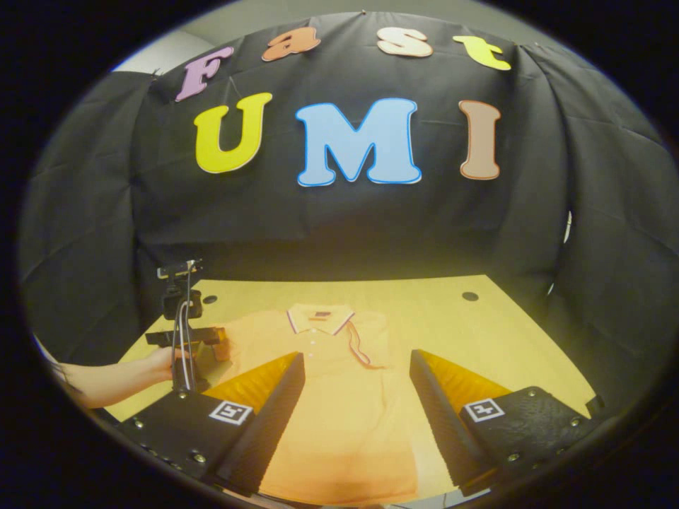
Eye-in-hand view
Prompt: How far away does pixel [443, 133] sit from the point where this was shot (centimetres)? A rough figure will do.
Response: 52 centimetres

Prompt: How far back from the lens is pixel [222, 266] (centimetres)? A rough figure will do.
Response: 76 centimetres

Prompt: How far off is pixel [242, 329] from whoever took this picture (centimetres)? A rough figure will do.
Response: 51 centimetres

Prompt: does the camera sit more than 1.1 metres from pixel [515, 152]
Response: no

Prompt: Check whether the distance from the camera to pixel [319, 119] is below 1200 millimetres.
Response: yes

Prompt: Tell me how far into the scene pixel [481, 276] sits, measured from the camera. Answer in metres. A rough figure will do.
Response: 0.71 metres

